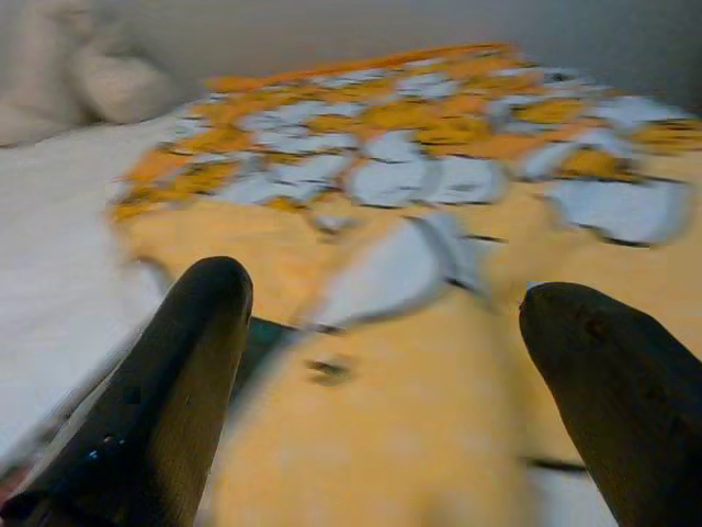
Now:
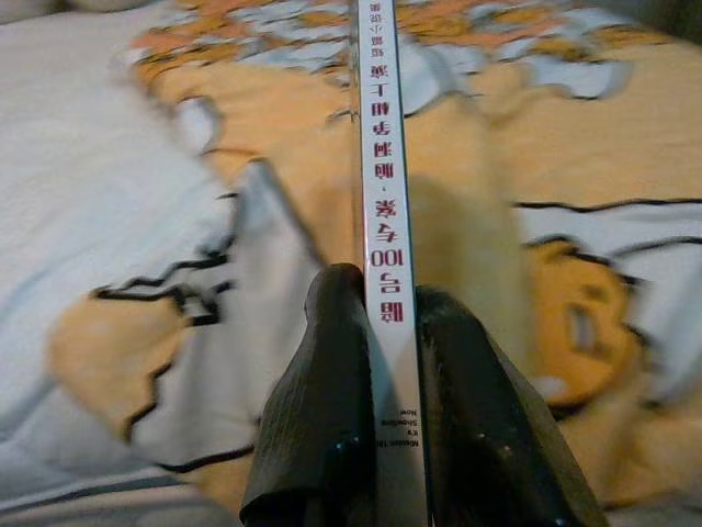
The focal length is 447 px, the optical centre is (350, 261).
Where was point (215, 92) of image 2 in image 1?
[173, 252]
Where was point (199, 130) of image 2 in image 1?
[144, 306]
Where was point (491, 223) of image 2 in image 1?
out of view
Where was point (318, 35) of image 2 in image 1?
[318, 146]
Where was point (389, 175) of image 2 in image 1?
moved
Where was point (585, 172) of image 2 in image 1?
hidden
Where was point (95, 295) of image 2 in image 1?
out of view
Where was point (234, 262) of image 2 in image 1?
out of view
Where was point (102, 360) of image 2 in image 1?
out of view
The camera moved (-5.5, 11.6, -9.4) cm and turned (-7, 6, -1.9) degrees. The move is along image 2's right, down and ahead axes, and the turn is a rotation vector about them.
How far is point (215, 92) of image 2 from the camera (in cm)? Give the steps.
Same point in image 1: (173, 252)
Lens distortion: small
Without the rotation = (173, 252) rotated by (7, -6, 1.9) degrees = (115, 188)
Disparity in x = 115 - 215 = -100 px
Pixels from centre = 115 - 350 = -235 px
Depth = (focal length · move right - pixels from centre · move ahead) / disparity = (447 · (-5.5) - (-235) · (-9.4)) / (-100) = (-2458.5 - 2209) / (-100) = -4667.5 / (-100) = 46.7 cm
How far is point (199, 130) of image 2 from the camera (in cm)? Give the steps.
Same point in image 1: (144, 306)
Lens distortion: small
Without the rotation = (144, 306) rotated by (7, -6, 1.9) degrees = (85, 244)
Disparity in x = 85 - 199 = -114 px
Pixels from centre = 85 - 350 = -265 px
Depth = (focal length · move right - pixels from centre · move ahead) / disparity = (447 · (-5.5) - (-265) · (-9.4)) / (-114) = (-2458.5 - 2491) / (-114) = -4949.5 / (-114) = 43.4 cm
